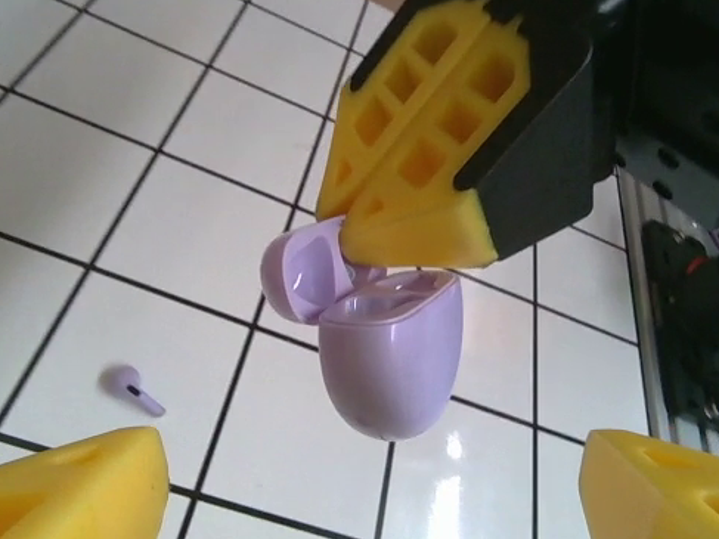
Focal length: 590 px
### Checking: how far is pixel (465, 104) from pixel (337, 341)? Answer in inches. Format: JSON
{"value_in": 2}

### What's the as-the-crow-flies distance from the case located at (391, 352) to pixel (197, 43)? Answer in inches. Format: JSON
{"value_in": 17}

### Estimate depth: the case located at (391, 352). Answer in inches. Format: JSON
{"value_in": 4}

### Could you work out the distance between pixel (399, 126) and pixel (136, 101)? Answer in inches. Format: JSON
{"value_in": 13}

